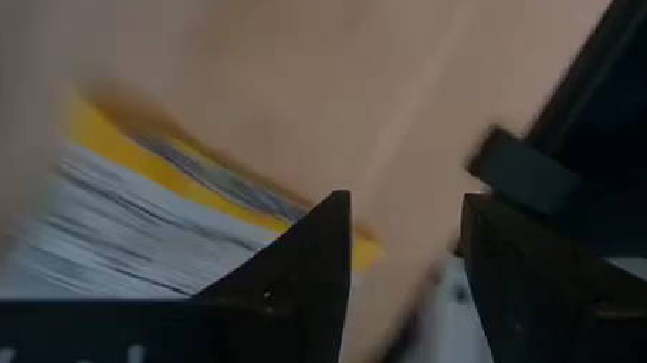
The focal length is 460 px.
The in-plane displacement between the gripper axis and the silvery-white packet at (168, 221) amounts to 9.8 cm left and 4.8 cm down.
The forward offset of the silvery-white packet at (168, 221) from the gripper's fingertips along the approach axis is 7.6 cm.
